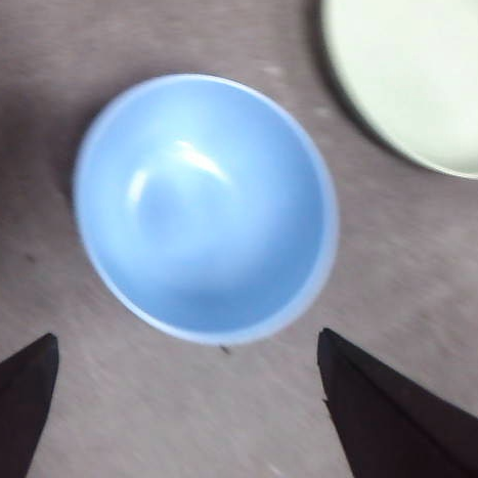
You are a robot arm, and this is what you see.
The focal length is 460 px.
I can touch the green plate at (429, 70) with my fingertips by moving 180 mm right, 63 mm up and 270 mm forward.
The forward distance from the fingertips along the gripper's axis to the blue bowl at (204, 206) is 168 mm.
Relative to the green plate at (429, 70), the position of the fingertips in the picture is lower.
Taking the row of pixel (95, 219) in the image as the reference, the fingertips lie below it.
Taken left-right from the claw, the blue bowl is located 8 mm right.
